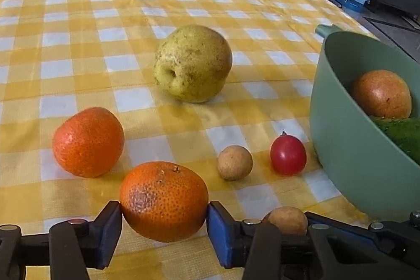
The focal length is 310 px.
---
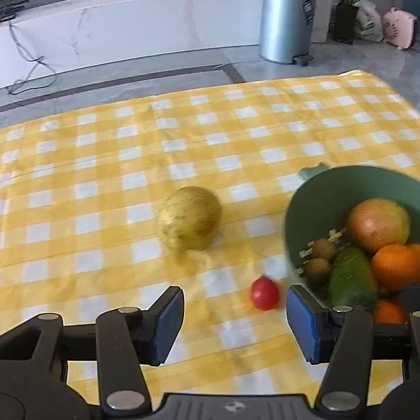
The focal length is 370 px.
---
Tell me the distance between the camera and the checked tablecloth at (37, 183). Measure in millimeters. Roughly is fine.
roughly 431 millimeters
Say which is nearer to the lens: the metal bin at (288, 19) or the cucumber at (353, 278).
the cucumber
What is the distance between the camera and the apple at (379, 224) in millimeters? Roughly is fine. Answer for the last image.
roughly 328 millimeters
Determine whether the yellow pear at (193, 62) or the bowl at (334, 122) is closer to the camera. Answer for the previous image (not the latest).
the bowl
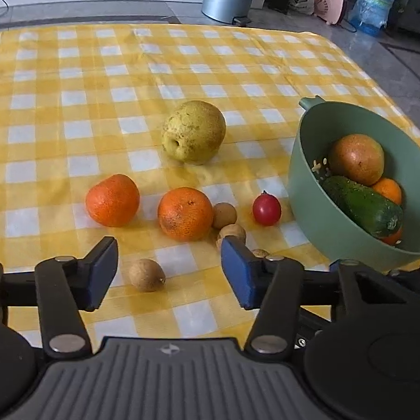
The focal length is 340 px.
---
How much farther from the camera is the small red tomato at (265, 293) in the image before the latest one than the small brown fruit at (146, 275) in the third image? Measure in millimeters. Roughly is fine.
79 millimeters
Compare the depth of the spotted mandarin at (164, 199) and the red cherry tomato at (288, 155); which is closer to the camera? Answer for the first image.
the spotted mandarin
